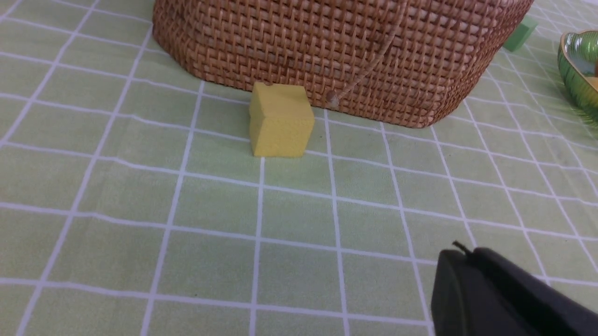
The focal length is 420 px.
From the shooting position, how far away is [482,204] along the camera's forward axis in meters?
0.314

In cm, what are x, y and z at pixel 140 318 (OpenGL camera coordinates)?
(-7.1, -6.4, -18.5)

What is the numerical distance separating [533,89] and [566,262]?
0.852 ft

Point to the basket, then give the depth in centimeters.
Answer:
(337, 51), 28.9 centimeters

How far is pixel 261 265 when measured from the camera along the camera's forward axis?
22.1 cm

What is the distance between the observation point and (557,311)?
0.286 ft

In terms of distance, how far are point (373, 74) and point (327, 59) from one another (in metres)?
0.035

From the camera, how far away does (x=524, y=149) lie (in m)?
0.390

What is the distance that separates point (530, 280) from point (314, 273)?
139mm

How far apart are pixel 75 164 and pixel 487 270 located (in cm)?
21.4

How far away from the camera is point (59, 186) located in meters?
0.219

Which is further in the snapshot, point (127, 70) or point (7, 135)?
point (127, 70)

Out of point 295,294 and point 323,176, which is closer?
point 295,294

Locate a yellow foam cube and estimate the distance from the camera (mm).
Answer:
(281, 120), 256 mm

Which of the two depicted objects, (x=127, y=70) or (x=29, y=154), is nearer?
(x=29, y=154)

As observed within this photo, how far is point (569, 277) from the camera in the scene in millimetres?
287

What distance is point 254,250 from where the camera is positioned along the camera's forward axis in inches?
8.91

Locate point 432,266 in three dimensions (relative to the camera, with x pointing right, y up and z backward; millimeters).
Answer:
(79, -57, -256)

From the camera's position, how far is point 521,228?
308 mm
